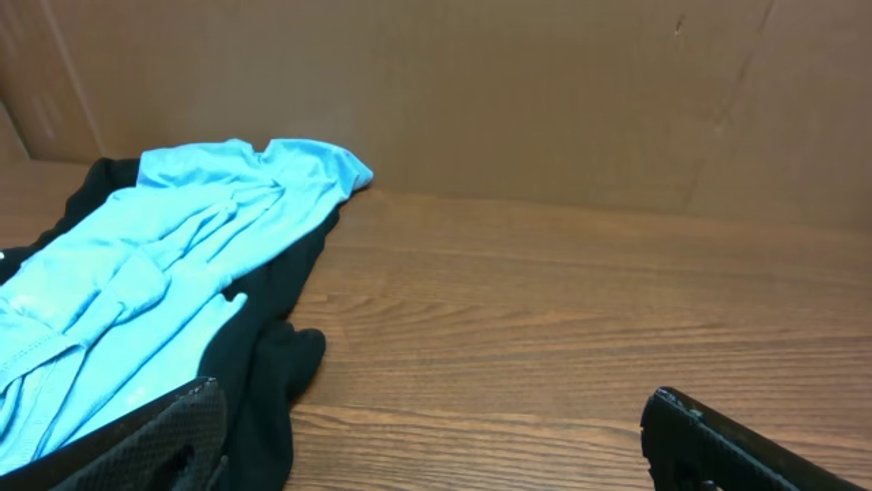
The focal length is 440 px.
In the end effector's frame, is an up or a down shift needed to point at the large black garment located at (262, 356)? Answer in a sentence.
Move down.
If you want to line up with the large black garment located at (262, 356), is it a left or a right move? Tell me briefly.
Easy: left.
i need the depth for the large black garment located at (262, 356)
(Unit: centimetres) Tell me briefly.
Around 28.1 centimetres.
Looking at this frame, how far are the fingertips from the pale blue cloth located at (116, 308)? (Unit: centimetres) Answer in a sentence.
The gap is 29.4 centimetres.
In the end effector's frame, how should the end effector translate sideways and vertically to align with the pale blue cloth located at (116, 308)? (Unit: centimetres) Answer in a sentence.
It's 21.6 centimetres left and 9.5 centimetres down.
